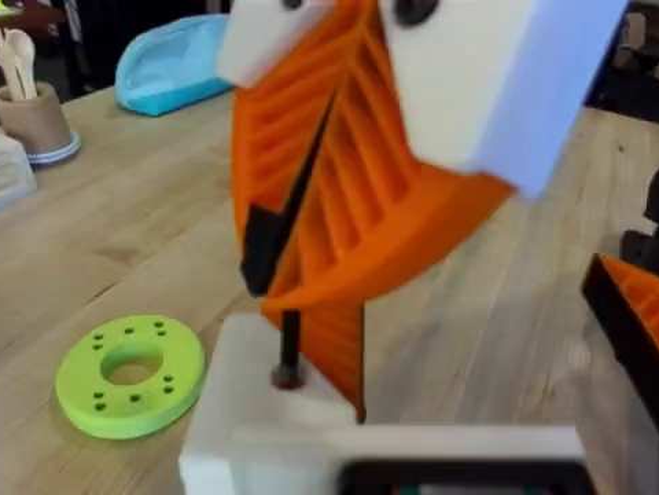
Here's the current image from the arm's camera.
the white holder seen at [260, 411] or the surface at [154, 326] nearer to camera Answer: white holder seen at [260, 411]
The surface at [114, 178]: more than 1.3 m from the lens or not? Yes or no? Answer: no
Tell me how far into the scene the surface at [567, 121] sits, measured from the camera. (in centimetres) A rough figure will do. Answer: 10
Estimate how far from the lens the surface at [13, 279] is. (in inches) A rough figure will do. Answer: 16
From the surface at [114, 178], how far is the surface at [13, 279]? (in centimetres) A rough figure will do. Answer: 17
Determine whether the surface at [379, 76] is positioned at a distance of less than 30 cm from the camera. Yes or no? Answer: yes
